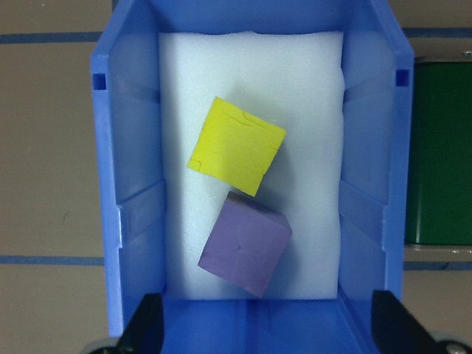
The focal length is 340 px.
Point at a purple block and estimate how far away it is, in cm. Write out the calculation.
Position in the image: (245, 244)
Endpoints: (213, 228), (279, 260)
Size in pixels = sqrt((279 - 213)^2 + (260 - 228)^2) = 73 px
Real size ≈ 5.9 cm
Distance = focal length * real size / size in pixels = 340 * 5.9 / 73 = 27.5 cm
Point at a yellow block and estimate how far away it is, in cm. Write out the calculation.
Position in the image: (237, 145)
Endpoints: (201, 131), (271, 162)
Size in pixels = sqrt((271 - 201)^2 + (162 - 131)^2) = 77 px
Real size ≈ 6.0 cm
Distance = focal length * real size / size in pixels = 340 * 6.0 / 77 = 26.5 cm
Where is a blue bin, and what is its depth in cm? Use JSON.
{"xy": [126, 185], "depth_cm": 24.8}
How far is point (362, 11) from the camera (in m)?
0.262
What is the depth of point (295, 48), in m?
0.312
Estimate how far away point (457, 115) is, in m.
0.275
